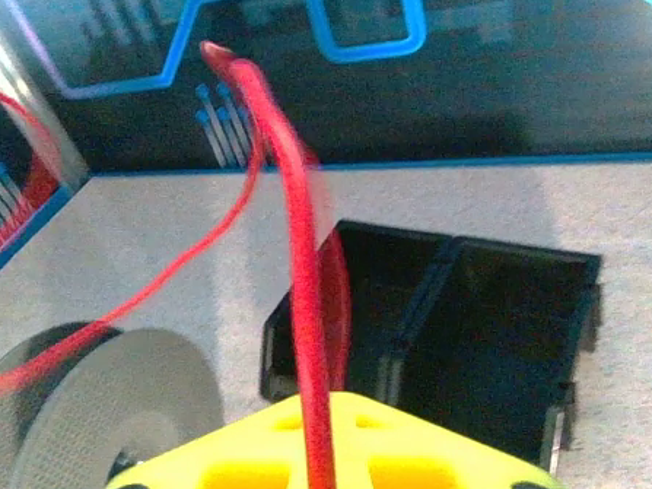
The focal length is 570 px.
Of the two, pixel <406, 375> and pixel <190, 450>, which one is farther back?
pixel <406, 375>
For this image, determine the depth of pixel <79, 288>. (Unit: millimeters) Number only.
749
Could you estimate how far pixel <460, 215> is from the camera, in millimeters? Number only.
645
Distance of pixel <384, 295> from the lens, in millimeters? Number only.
580
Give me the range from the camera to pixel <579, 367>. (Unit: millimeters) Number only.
467
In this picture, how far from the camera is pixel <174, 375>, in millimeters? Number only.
413
